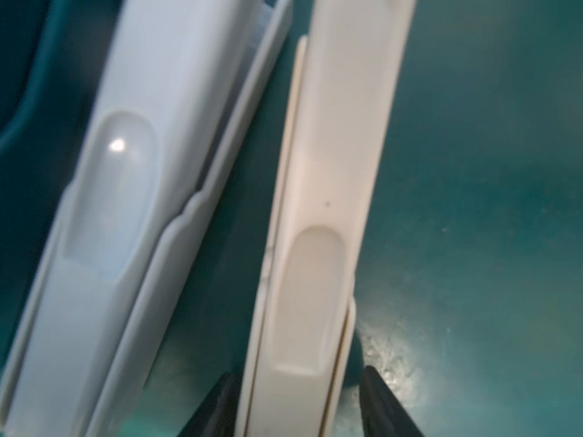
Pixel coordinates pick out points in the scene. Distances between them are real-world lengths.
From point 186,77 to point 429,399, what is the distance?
12.9cm

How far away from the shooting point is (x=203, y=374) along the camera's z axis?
92mm

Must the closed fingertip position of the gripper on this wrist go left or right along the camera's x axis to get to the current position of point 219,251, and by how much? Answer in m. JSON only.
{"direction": "left", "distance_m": 0.028}

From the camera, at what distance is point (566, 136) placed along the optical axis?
3.30 inches

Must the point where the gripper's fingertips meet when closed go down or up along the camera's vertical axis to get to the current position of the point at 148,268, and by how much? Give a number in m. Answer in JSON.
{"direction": "up", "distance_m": 0.042}

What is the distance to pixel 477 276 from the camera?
3.51 inches

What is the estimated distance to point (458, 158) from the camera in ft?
0.277

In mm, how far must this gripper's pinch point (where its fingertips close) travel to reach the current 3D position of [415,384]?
47

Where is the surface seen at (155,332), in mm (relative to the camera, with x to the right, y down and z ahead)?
(-43, 34, 77)

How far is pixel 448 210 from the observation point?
0.086 meters

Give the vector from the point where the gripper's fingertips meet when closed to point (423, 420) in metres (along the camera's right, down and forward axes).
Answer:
(0.051, 0.023, 0.002)

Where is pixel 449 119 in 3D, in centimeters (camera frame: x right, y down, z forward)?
(5.4, -3.2, 8.3)

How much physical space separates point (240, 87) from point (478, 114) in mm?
79

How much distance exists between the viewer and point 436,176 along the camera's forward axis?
0.280 feet

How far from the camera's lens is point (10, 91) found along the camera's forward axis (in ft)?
0.212

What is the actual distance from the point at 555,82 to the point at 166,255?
13.3cm

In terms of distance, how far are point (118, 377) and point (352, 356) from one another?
7.5cm

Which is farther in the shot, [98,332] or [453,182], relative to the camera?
[453,182]

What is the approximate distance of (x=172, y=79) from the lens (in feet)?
0.166

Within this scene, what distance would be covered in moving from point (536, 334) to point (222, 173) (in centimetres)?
13.1

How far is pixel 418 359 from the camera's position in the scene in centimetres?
9.2

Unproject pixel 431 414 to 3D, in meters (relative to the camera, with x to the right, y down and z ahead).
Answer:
(0.057, 0.074, 0.095)

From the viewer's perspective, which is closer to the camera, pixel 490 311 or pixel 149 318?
pixel 149 318

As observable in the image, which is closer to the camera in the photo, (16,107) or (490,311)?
(16,107)

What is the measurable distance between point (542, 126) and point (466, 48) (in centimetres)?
3.7
